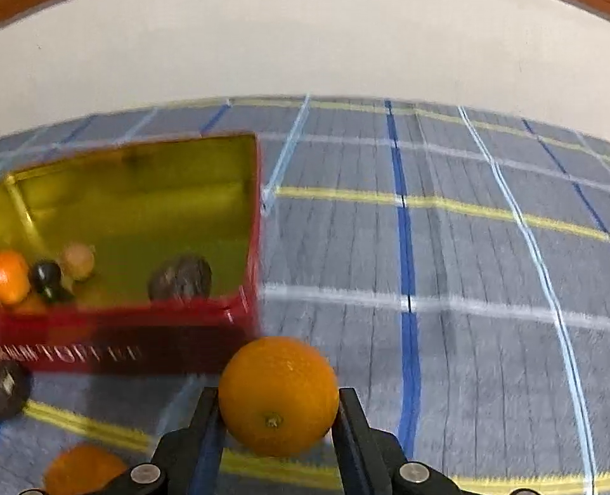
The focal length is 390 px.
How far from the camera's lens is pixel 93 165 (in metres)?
0.29

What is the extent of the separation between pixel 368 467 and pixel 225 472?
0.309 ft

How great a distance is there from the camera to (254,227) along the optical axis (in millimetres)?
189

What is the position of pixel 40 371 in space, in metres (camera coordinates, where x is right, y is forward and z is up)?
(-0.147, 0.174, -0.065)

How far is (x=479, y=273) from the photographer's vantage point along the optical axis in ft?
0.79

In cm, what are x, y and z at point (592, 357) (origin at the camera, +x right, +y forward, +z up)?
(17.8, 18.5, -6.0)

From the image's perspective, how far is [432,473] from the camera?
0.07m

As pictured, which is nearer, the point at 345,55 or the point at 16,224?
the point at 16,224

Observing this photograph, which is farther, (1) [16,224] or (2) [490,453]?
(1) [16,224]

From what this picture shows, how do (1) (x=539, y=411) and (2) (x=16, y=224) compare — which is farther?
(2) (x=16, y=224)

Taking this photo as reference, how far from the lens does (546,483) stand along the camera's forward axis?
0.13 meters

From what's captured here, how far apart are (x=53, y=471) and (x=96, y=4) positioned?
2.355 ft

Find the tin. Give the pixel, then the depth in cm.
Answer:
[89, 351], 16.4 cm

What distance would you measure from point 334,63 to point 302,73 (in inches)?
2.14

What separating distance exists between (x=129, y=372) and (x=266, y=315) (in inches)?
3.18

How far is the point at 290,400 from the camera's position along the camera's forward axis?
0.310ft

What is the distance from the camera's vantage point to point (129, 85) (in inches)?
24.41

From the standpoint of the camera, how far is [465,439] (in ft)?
0.50
